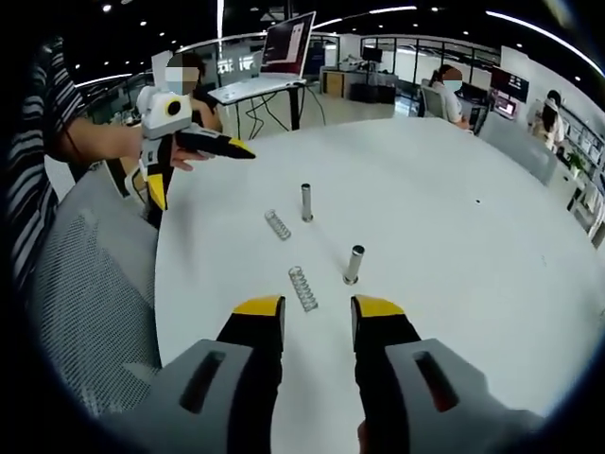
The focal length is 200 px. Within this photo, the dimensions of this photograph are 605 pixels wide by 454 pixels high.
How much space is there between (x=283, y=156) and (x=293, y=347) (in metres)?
0.42

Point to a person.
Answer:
[449,82]

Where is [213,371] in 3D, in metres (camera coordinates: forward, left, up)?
(0.048, 0.034, -0.054)

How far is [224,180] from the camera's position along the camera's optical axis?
39.6cm

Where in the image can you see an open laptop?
[288, 43]

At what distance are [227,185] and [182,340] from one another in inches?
11.80

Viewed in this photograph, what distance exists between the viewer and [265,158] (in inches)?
18.42

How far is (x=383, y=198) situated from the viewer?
347 mm

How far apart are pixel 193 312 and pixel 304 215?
20.4 centimetres

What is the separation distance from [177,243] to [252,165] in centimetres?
25.0

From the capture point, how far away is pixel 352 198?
0.35 m

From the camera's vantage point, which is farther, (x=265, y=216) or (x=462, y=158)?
(x=462, y=158)

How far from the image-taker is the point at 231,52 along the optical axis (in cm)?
336.1

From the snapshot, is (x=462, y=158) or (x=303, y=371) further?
(x=462, y=158)

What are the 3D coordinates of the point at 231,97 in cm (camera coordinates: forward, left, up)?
(44.4, 21.5, 32.2)

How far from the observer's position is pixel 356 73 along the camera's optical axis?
3.76 meters

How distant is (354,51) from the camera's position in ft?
12.75

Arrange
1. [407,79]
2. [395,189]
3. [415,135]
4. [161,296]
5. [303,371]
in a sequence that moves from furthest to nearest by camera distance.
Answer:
[407,79] → [415,135] → [395,189] → [161,296] → [303,371]

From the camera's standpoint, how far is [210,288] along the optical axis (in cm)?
20.9
